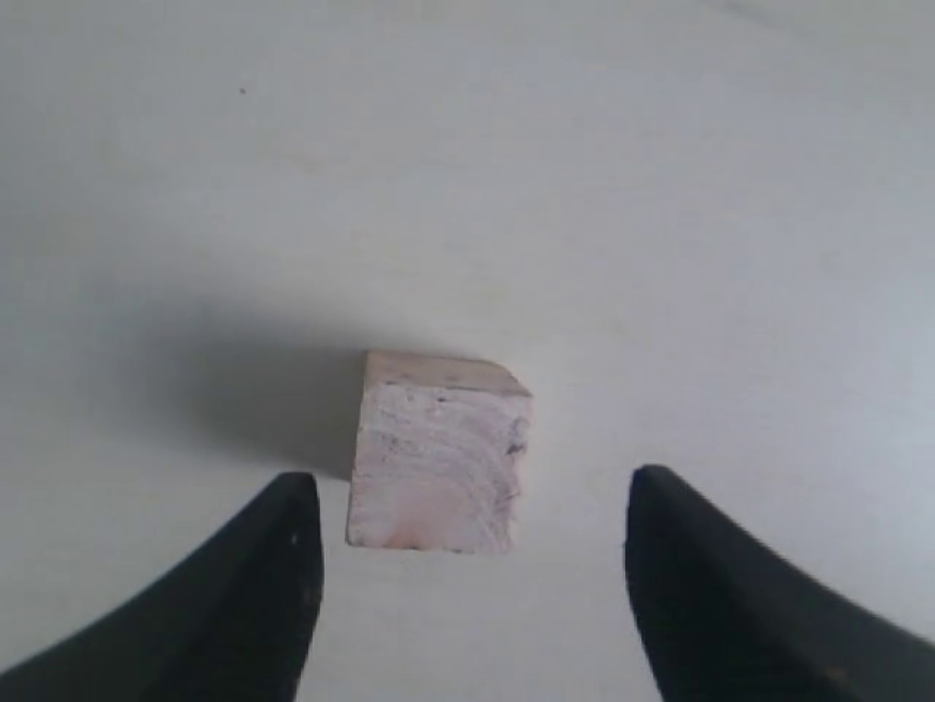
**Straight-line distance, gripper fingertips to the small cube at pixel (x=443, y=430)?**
4.2 centimetres

